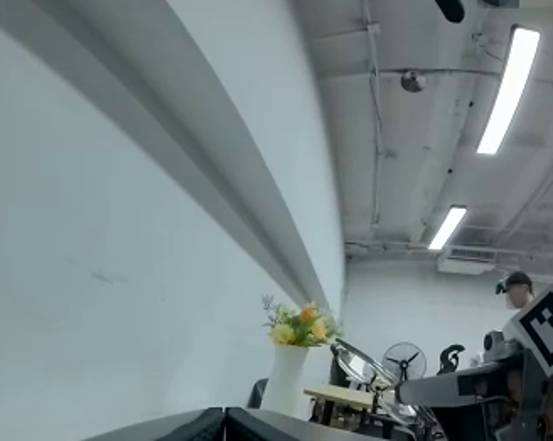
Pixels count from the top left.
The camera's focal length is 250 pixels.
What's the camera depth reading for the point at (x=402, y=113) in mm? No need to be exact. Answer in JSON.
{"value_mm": 2771}

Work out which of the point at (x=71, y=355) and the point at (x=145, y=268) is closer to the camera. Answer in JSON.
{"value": "point at (x=71, y=355)"}

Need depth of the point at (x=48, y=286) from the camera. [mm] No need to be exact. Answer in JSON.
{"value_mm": 285}

